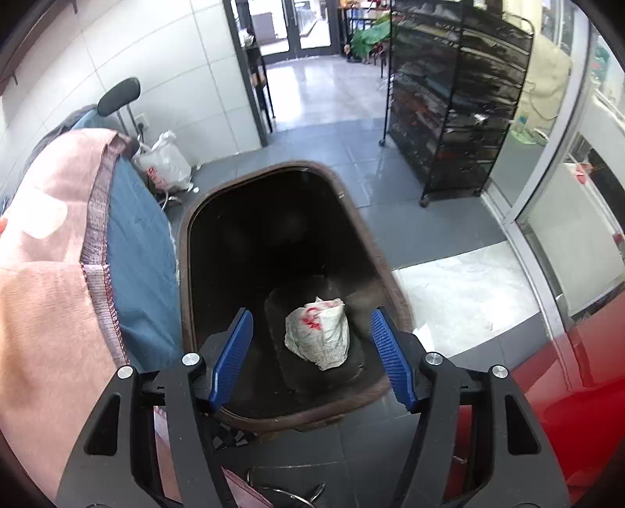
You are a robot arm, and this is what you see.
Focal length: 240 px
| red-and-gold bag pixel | red-and-gold bag not found |
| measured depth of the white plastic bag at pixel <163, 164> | 98.4 centimetres |
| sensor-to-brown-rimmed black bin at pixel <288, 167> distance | 31.1 centimetres |
